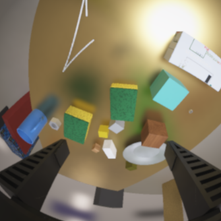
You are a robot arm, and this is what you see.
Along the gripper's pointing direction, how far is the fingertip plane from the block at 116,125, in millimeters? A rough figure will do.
Approximately 185mm.
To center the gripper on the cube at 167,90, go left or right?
I'd say right.
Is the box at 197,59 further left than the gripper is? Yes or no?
no
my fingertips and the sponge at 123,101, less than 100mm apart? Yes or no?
no
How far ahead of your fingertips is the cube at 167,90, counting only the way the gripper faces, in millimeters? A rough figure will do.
Looks like 117mm.
